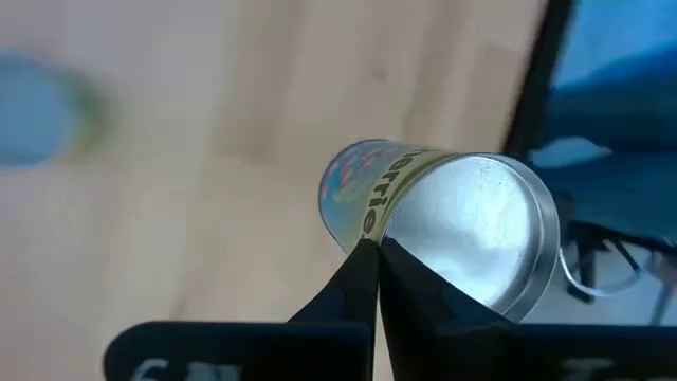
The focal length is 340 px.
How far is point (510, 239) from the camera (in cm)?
12.3
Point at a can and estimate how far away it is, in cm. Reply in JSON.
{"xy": [461, 205], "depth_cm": 12.1}
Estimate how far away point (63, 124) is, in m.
0.199
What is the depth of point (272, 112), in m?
0.252
